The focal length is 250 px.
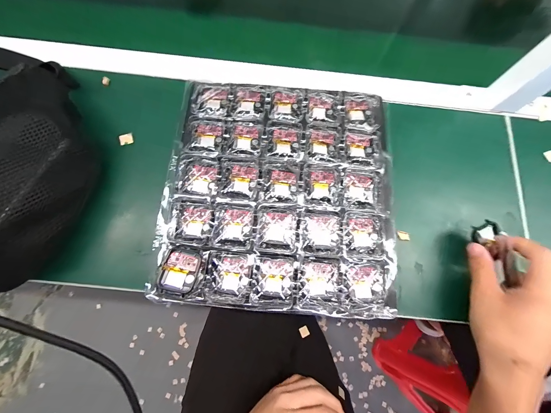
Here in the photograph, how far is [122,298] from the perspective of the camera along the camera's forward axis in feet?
3.049

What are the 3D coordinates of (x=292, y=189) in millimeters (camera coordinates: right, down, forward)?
(21, -21, 302)

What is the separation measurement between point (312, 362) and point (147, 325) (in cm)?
74.3

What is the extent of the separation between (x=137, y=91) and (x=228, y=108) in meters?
0.162

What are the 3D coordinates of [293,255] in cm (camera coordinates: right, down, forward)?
(2.1, 5.6, 28.3)

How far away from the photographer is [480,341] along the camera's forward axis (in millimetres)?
259

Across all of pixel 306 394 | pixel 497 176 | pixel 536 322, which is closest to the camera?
pixel 536 322

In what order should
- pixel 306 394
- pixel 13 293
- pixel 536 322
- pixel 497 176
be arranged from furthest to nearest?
pixel 13 293 → pixel 497 176 → pixel 306 394 → pixel 536 322

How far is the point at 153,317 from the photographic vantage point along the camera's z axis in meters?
0.920

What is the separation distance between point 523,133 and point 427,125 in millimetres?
142

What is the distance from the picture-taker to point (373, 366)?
0.926 m

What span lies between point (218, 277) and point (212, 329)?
19.3 cm

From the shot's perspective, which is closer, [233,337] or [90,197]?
[90,197]

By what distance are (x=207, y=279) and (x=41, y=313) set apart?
1.033 meters

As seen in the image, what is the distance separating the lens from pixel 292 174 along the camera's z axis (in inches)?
12.16

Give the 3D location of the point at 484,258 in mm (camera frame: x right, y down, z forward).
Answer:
(232, 58, 275)

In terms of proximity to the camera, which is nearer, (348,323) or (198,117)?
(198,117)

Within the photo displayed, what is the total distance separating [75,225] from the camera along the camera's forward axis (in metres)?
0.304

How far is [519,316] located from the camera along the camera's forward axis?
0.239m

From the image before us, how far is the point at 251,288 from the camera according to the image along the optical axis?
0.890 ft

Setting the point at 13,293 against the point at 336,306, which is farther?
the point at 13,293

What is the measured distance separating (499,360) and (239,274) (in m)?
0.271

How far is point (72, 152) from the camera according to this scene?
28.3 cm
